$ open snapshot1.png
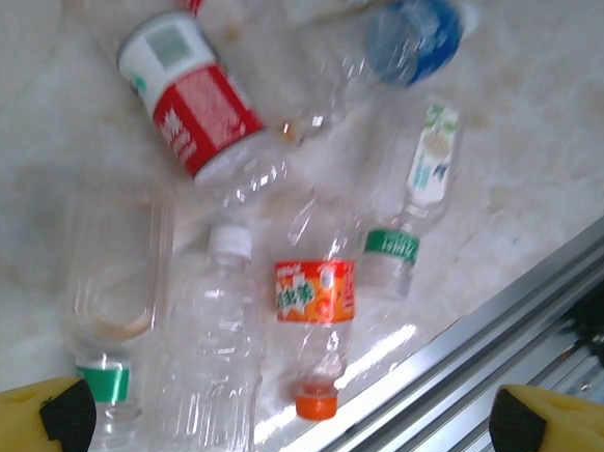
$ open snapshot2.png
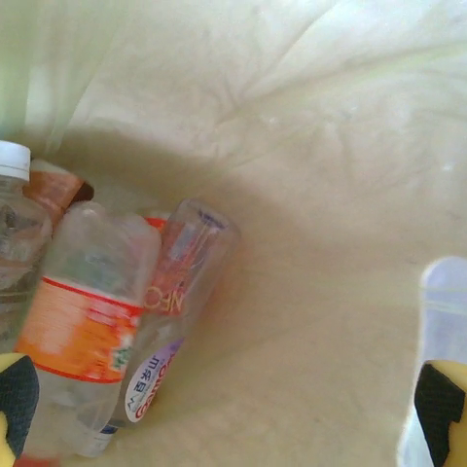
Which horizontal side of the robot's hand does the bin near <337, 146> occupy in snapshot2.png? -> right
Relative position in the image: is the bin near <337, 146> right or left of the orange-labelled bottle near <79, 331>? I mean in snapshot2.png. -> right
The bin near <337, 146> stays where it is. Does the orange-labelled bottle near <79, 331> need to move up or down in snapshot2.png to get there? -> up
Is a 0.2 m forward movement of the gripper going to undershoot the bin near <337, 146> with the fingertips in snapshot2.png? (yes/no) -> No
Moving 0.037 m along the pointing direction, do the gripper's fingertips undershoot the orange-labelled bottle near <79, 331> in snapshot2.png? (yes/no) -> Yes
